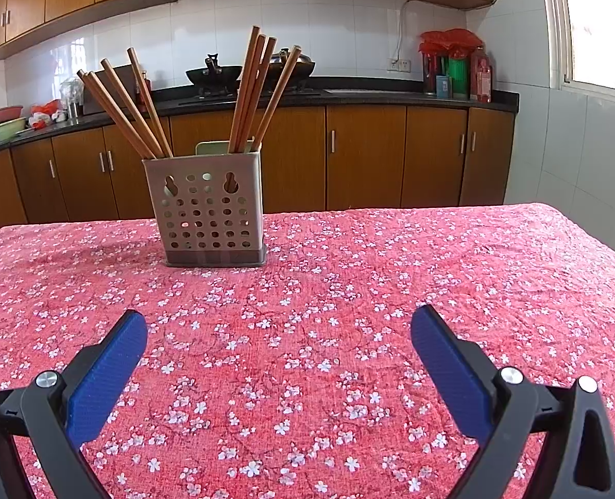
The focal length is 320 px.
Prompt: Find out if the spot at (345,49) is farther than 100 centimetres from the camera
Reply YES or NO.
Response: YES

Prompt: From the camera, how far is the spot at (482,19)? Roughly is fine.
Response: 143 centimetres

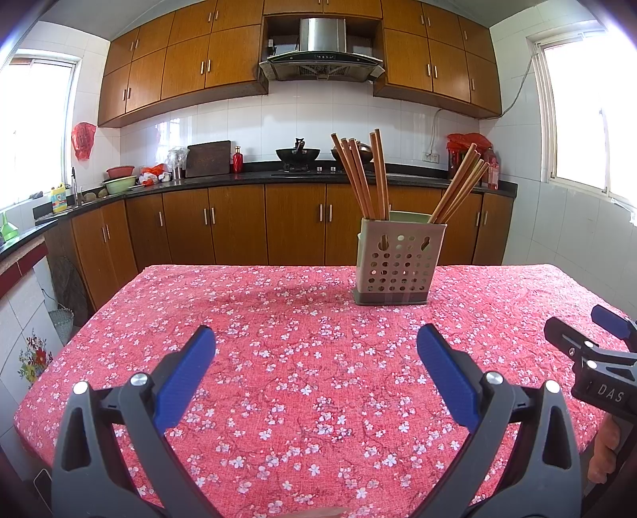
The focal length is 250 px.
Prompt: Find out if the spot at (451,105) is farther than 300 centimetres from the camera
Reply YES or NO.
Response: NO

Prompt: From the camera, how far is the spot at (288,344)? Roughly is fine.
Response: 29 centimetres

